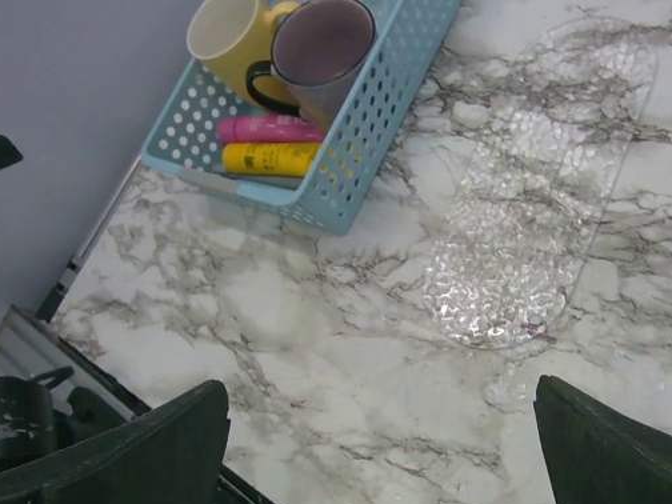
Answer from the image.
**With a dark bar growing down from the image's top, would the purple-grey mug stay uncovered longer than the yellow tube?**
No

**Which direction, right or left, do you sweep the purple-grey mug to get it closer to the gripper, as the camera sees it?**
Right

